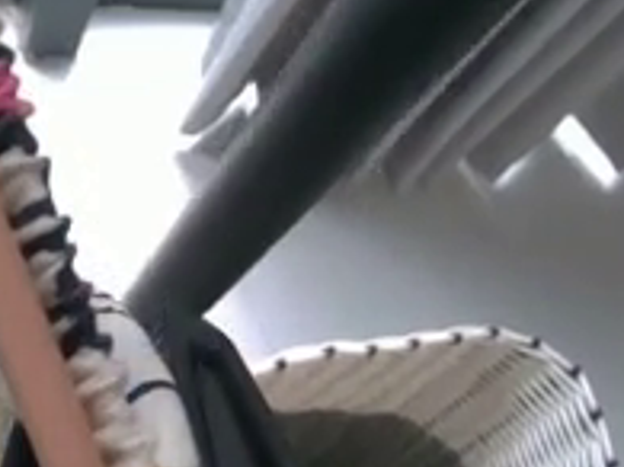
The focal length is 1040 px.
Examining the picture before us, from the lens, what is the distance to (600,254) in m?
1.428

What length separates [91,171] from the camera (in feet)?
3.857

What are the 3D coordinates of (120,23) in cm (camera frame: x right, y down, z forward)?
(-22.9, -24.9, 125.7)

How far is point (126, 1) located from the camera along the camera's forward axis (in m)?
1.269

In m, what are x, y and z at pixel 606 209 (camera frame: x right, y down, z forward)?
(0.357, -0.023, 1.458)

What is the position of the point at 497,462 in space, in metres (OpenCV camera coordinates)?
(0.142, 0.182, 0.862)

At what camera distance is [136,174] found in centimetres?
120.2

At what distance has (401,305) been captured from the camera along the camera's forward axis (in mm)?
1286

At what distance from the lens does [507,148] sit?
1285mm

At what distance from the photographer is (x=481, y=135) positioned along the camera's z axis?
124.8 cm

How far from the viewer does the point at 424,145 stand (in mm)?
1243

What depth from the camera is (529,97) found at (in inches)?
47.04
